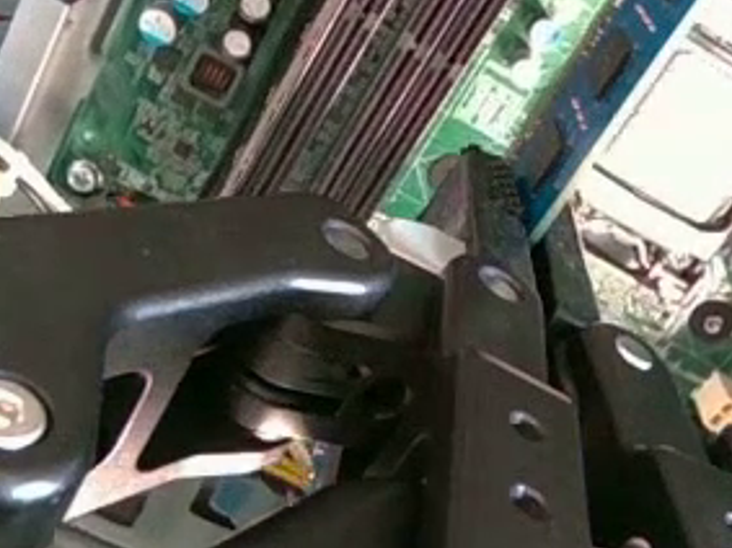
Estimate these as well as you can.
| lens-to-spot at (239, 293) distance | 0.102 m |
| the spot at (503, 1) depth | 0.209 m |
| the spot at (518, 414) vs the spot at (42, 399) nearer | the spot at (42, 399) |
